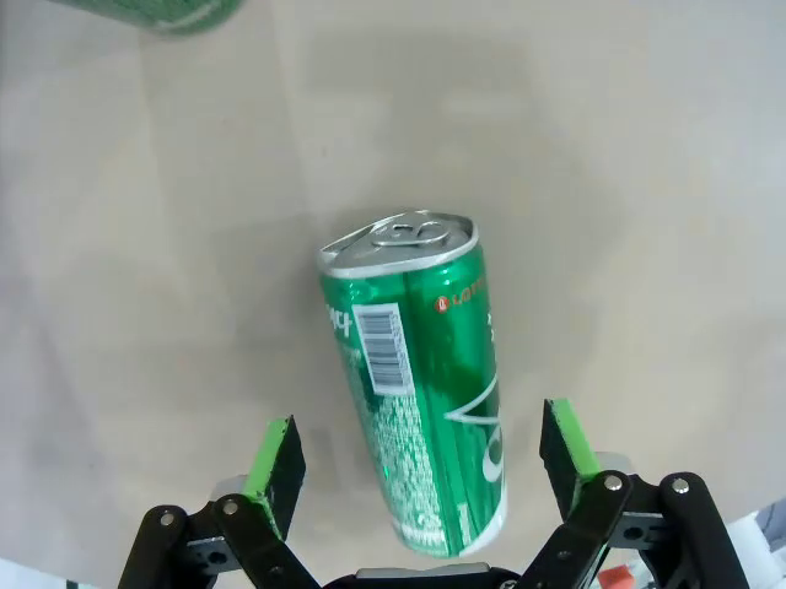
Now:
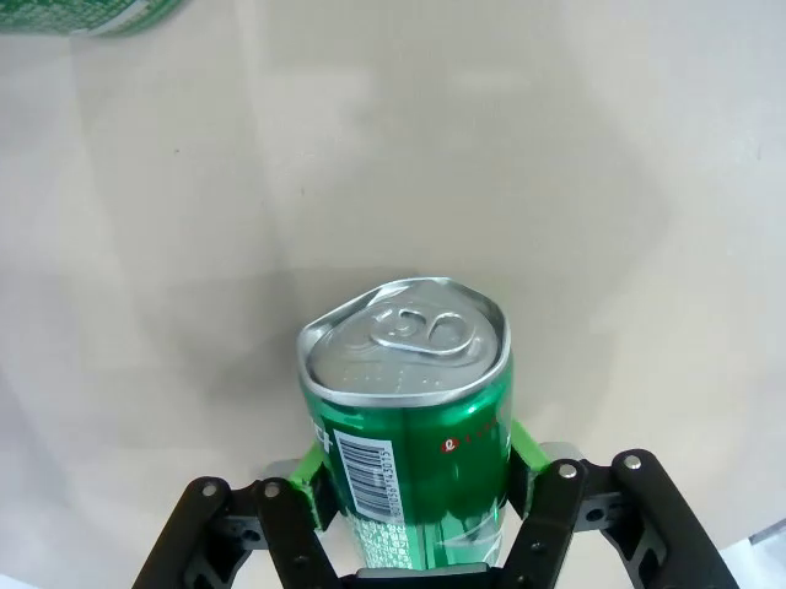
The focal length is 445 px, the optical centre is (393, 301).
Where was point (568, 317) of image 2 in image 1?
[541, 254]
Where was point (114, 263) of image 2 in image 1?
[169, 211]
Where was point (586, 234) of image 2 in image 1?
[549, 183]
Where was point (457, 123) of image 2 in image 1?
[440, 96]
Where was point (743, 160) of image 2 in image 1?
[684, 120]
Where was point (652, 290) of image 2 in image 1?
[614, 232]
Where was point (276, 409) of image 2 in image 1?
[298, 340]
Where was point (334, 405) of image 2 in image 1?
[351, 282]
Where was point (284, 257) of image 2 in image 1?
[309, 202]
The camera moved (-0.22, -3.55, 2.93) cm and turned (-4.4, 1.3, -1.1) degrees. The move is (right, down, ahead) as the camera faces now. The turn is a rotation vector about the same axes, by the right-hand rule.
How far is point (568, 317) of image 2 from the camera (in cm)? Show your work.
In image 1: (541, 254)
Lens distortion: too large to triangulate
Depth by eye ≈ 13.8 cm
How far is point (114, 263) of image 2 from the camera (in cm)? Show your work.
In image 1: (169, 211)
Lens distortion: too large to triangulate
Depth by eye ≈ 11.8 cm
